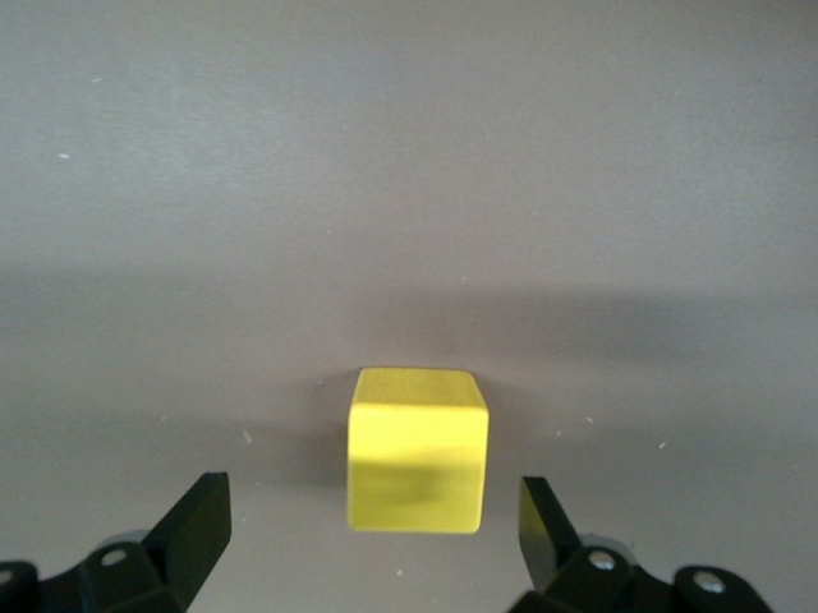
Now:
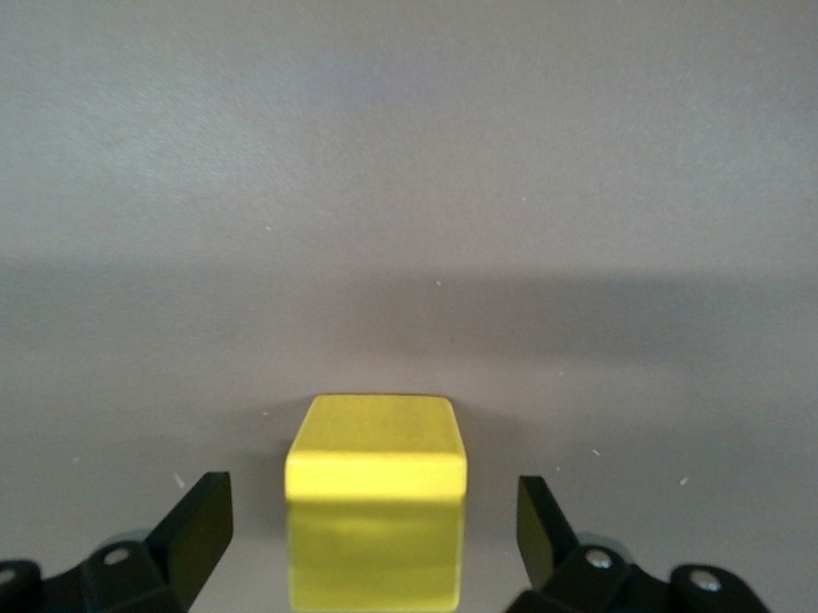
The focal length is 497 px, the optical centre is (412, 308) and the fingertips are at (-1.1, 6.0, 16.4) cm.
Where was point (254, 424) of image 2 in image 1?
[312, 391]
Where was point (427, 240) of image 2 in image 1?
[456, 244]
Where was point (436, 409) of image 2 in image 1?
[461, 379]
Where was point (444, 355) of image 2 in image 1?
[468, 337]
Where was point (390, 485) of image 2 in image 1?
[429, 431]
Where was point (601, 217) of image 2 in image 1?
[597, 228]
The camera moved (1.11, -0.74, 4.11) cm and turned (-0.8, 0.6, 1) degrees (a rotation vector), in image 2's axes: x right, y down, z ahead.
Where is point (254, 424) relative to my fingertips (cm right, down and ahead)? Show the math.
Same point in image 1: (312, 391)
Lens distortion: small
With the camera's turn undone = (312, 391) rotated by (0.8, -0.6, -1) degrees = (308, 386)
Parallax in x = 308 − 254 = 54 px
Pixels from centre = 308 − 412 = -104 px
Depth = (focal length × move right − pixels from centre × move ahead) / parallax = (497 × 1.11 − (-104) × 4.11) / 54 = (551.67 − (-427.44)) / 54 = 979.11 / 54 = 18.1 cm
Right of the camera = (x − centre x) × depth / focal length = (254 − 412) × 18.1 / 497 = -5.8 cm
Down from the camera = (y − centre y) × depth / focal length = (424 − 308) × 18.1 / 497 = 4.2 cm
Offset = (right, down, depth) − fingertips = (-5.8, 4.2, 18.1) − (-1.1, 6.0, 16.4) = (-4.7, -1.8, 1.7) cm
Would the fingertips close on that exact spot? no
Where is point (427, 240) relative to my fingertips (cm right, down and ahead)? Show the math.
Same point in image 1: (456, 244)
Lens distortion: small
With the camera's turn undone = (456, 244) rotated by (0.8, -0.6, -1) degrees = (450, 236)
Parallax in x = 450 − 427 = 23 px
Pixels from centre = 450 − 412 = 38 px
Depth = (focal length × move right − pixels from centre × move ahead) / parallax = (497 × 1.11 − 38 × 4.11) / 23 = (551.67 − 156.18) / 23 = 395.49 / 23 = 17.2 cm
Right of the camera = (x − centre x) × depth / focal length = (427 − 412) × 17.2 / 497 = 0.5 cm
Down from the camera = (y − centre y) × depth / focal length = (240 − 308) × 17.2 / 497 = -2.4 cm
Offset = (right, down, depth) − fingertips = (0.5, -2.4, 17.2) − (-1.1, 6.0, 16.4) = (1.6, -8.4, 0.8) cm
Would the fingertips close on that exact spot? no
